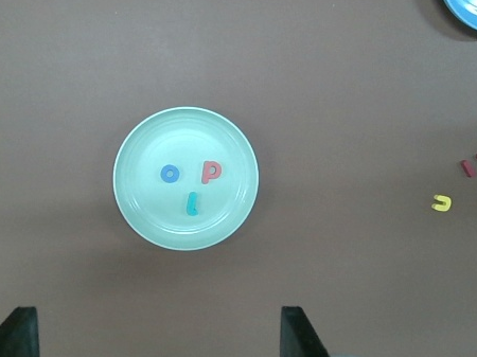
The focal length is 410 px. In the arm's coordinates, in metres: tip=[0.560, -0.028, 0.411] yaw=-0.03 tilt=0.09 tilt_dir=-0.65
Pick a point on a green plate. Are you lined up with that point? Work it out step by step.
Green plate: at (187, 168)
Going straight down, the gripper lands at: (158, 164)
Offset right in the image ≈ 0.040 m
Offset up in the image ≈ -0.008 m
Image right, in the arm's axes = (cos(yaw), sin(yaw)) = (cos(-0.03), sin(-0.03)) = (1.000, -0.030)
Image up, in the arm's axes = (-sin(yaw), cos(yaw)) = (0.030, 1.000)
Move = offset right × image right + offset up × image up = 0.040 × (1.000, -0.030) + (-0.008) × (0.030, 1.000) = (0.040, -0.009) m
New position = tip + move = (0.560, -0.028) + (0.040, -0.009) = (0.600, -0.037) m
Distance to move = √(0.040² + (-0.009)²) = 0.041 m
Lined up (within 0.02 m)? 0.041 ≥ 0.02, so no
